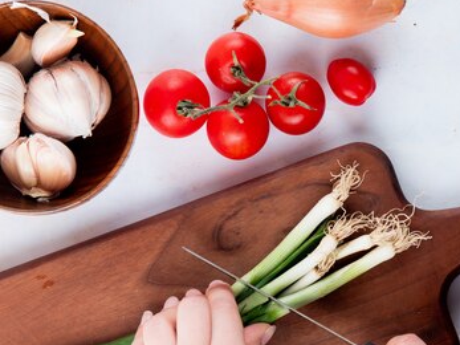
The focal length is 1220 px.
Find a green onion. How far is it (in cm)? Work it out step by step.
Position in the image: (304, 226)
Endpoints: (236, 296), (358, 171)
Apparent size = sqrt((358 - 236)^2 + (296 - 171)^2) = 175 px
Real size: about 10.4 cm
Distance = focal length * real size / apparent size = 1220 * 10.4 / 175 = 72.5 cm
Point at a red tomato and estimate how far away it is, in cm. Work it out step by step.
Position in the image: (169, 101)
Endpoints: (165, 136), (183, 70)
Apparent size = sqrt((183 - 165)^2 + (136 - 70)^2) = 68 px
Real size: about 4.1 cm
Distance = focal length * real size / apparent size = 1220 * 4.1 / 68 = 73.6 cm
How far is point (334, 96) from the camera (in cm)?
77.2
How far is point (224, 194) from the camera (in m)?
0.745
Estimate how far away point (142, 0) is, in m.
0.769
